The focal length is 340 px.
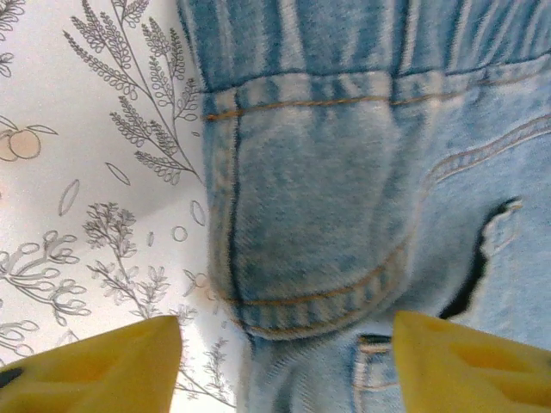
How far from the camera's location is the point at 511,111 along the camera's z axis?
0.631ft

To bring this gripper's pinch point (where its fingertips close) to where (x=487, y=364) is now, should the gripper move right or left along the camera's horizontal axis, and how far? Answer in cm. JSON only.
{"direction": "right", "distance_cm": 4.3}

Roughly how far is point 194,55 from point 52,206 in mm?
76

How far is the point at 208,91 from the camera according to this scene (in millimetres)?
128

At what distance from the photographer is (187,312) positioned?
146mm

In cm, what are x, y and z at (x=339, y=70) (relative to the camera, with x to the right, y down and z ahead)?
(2.6, -5.8, 14.3)

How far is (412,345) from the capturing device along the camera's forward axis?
0.079 m

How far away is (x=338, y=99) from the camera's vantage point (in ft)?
0.462

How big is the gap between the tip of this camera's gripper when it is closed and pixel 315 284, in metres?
0.042

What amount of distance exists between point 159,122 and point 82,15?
42 mm

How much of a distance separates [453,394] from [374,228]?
9.0cm

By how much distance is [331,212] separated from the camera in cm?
13.8

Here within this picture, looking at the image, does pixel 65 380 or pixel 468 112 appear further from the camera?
pixel 468 112

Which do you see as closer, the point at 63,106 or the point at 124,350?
the point at 124,350

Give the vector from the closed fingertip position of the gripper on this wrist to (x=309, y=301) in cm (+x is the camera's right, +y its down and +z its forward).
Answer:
(1.1, 0.3, 4.0)

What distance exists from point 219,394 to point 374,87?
160 millimetres

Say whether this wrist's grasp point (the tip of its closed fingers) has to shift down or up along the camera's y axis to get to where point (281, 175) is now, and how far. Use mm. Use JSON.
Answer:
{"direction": "up", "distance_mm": 47}

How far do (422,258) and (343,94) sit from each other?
3.90 inches

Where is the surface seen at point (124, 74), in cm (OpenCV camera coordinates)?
(-5.6, -4.8, 12.1)

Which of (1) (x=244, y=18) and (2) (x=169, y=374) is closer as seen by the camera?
(2) (x=169, y=374)

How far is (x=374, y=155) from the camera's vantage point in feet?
0.479

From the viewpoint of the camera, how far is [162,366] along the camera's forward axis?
0.082 metres

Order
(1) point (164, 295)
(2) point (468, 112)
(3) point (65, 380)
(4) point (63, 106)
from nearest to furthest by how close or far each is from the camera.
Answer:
(3) point (65, 380)
(4) point (63, 106)
(1) point (164, 295)
(2) point (468, 112)

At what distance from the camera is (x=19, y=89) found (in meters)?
0.109

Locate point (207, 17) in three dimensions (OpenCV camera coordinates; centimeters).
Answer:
(-2.6, -7.0, 12.4)

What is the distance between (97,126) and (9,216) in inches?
1.67

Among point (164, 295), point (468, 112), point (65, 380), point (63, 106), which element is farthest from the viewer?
point (468, 112)
